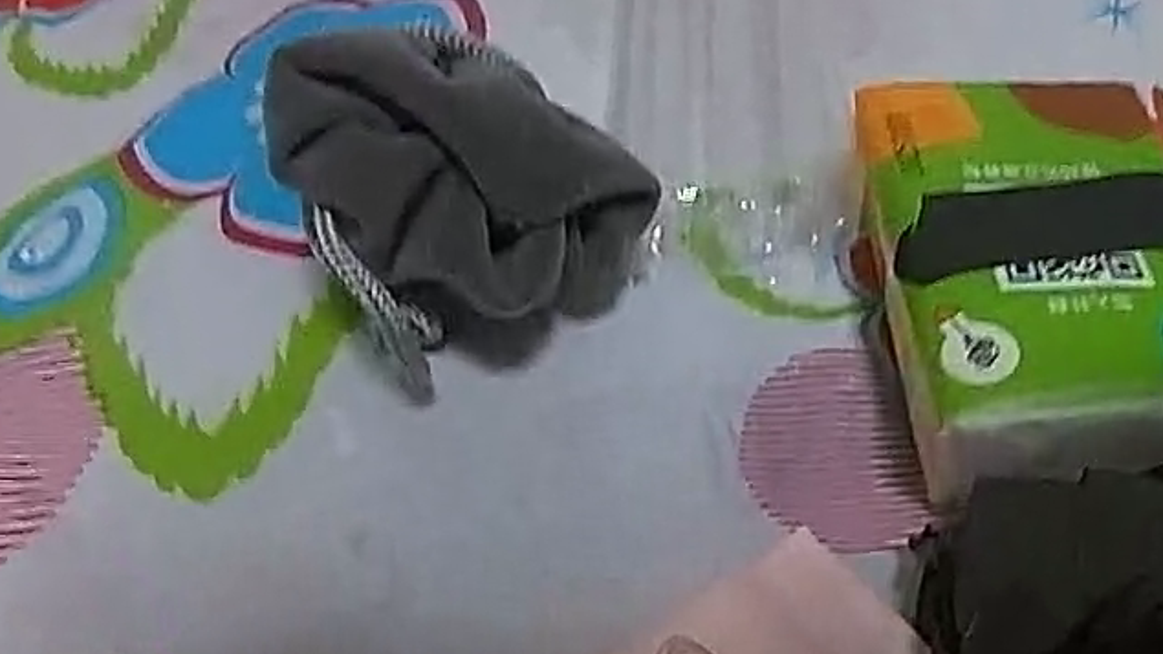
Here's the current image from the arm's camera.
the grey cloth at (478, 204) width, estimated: 4 cm
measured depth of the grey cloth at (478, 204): 16 cm
